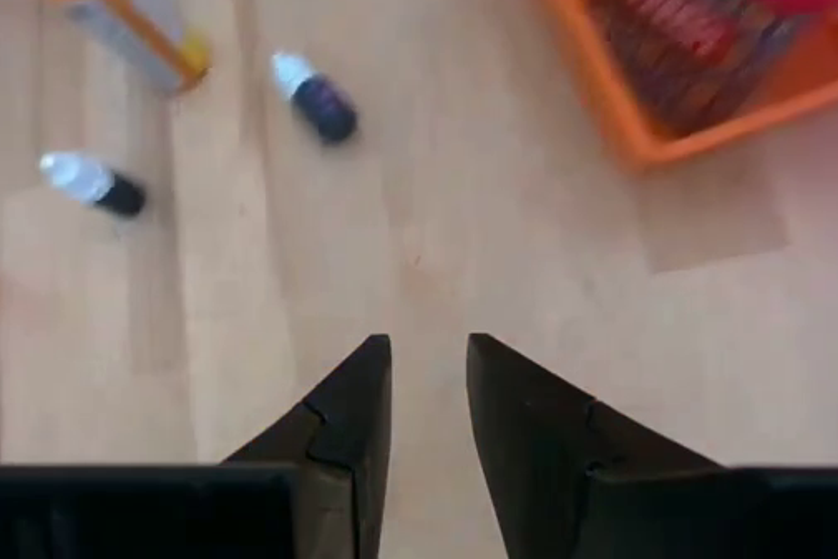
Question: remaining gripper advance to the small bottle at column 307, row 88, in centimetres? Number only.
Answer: 13.6

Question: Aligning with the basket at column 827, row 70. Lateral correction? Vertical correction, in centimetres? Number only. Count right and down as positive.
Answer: 15.4, -5.3

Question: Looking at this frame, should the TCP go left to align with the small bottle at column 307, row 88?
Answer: yes

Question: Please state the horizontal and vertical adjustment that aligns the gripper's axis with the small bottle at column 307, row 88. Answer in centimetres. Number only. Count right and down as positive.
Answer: -3.9, -4.5

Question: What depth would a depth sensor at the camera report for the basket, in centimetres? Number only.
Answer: 19.4

